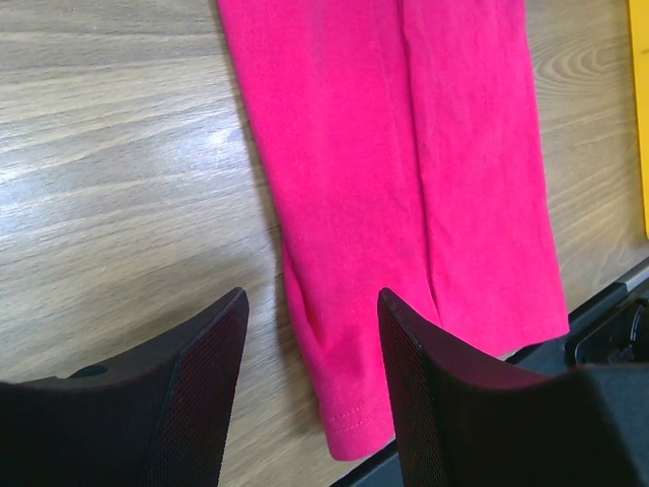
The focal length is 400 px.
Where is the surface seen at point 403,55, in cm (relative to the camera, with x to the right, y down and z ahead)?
(4.3, -11.0, 22.5)

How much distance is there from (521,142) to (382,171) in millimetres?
124

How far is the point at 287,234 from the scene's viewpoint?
18.8cm

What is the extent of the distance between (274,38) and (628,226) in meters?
0.361

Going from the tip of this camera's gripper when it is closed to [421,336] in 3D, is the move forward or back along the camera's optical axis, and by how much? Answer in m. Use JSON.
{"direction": "back", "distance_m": 0.053}

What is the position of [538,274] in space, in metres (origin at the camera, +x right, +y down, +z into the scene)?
(0.150, 0.018, 0.279)

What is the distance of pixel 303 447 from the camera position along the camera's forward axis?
200mm

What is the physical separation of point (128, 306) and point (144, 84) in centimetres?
9.1

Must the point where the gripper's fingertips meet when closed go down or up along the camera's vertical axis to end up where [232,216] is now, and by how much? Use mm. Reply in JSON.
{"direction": "up", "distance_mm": 33}

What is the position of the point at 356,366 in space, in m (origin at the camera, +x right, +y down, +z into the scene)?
(0.014, 0.058, 0.195)

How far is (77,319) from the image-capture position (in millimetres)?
151

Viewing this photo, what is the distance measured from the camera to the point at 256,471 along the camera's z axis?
7.40 inches

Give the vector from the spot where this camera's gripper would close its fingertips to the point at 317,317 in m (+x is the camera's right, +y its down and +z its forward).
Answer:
(0.002, 0.014, 0.042)

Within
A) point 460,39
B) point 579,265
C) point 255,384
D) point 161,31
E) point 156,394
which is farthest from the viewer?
point 579,265

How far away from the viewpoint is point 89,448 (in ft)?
0.184

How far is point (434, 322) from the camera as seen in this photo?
23.2 centimetres

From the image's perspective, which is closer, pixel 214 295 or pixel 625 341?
pixel 214 295

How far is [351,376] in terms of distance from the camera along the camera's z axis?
19.3cm

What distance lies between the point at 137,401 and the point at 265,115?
0.146 metres

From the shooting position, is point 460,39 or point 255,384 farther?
point 460,39

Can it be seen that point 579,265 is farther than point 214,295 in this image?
Yes

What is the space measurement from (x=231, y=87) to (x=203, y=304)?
0.322 ft

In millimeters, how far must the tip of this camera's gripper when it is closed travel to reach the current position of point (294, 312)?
42

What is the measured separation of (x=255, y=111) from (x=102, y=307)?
0.105 metres

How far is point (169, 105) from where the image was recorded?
0.543ft

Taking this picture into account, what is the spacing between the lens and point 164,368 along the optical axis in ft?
0.252

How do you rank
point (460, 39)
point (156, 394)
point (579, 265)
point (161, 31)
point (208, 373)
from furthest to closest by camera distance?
point (579, 265) > point (460, 39) > point (161, 31) > point (208, 373) > point (156, 394)
